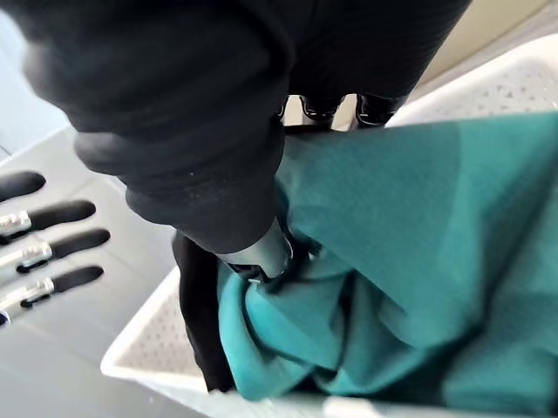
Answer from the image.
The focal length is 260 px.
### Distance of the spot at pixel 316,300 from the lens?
9.1 centimetres.

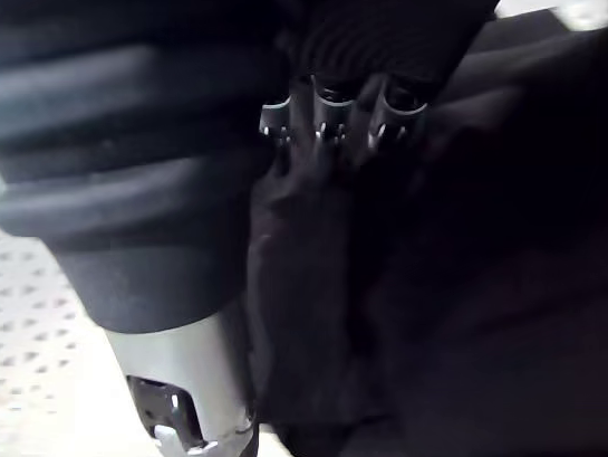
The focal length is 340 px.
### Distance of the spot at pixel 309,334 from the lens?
13.2 centimetres.

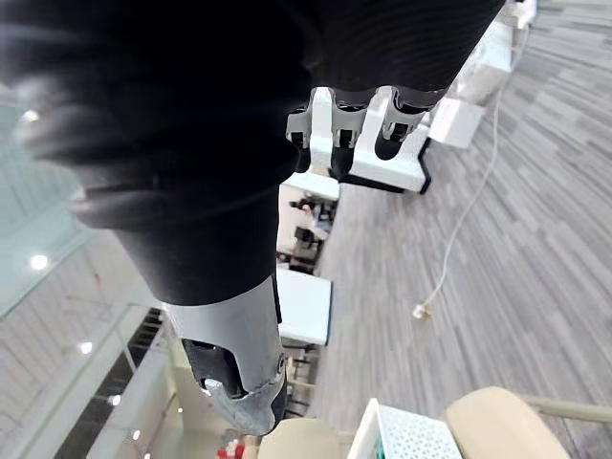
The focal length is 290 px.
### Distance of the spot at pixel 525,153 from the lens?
107.0 centimetres.

